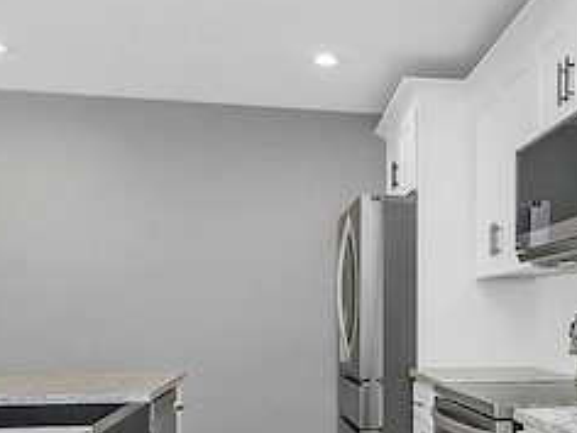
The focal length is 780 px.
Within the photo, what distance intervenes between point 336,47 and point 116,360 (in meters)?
2.19

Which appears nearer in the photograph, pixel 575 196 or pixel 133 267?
pixel 575 196

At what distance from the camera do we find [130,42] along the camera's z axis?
3.86 m

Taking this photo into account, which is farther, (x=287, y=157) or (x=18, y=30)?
(x=287, y=157)

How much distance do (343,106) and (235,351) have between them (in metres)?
1.55

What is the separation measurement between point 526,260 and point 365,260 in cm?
113

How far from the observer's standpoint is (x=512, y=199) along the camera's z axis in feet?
9.94

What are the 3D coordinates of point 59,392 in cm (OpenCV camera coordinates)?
(-69, 55, 252)

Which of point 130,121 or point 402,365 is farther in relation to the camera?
point 130,121

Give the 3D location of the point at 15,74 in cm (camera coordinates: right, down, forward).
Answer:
(-134, -68, 446)

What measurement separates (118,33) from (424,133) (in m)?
1.40

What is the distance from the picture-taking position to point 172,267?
4702mm

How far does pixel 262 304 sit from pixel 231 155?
2.90 feet

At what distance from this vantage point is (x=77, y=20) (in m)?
3.64

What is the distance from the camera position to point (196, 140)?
15.7ft

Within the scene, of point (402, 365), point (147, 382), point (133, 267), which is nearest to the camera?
point (147, 382)

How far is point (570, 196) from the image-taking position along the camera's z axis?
7.51 ft

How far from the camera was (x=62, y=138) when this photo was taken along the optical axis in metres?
4.79

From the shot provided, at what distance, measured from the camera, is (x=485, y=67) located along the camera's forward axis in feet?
11.4

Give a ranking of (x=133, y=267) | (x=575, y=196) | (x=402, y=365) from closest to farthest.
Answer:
(x=575, y=196), (x=402, y=365), (x=133, y=267)

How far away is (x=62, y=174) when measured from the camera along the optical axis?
477 cm

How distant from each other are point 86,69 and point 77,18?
715 mm

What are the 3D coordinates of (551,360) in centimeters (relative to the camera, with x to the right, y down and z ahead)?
(116, 63, 326)
